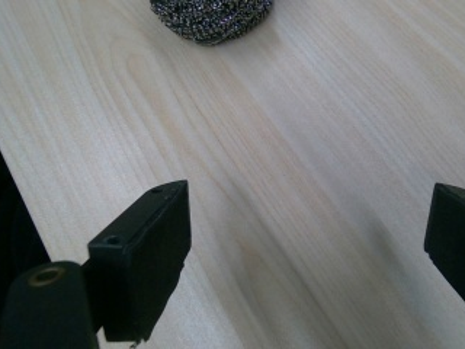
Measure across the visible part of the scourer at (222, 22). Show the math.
True span ≈ 4.3 cm
Endpoints: (162, 22), (259, 22)
Span in pixels = 259 - 162 = 97 px
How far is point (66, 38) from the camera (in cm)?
15.5
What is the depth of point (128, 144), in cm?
13.9
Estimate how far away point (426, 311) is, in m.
0.117
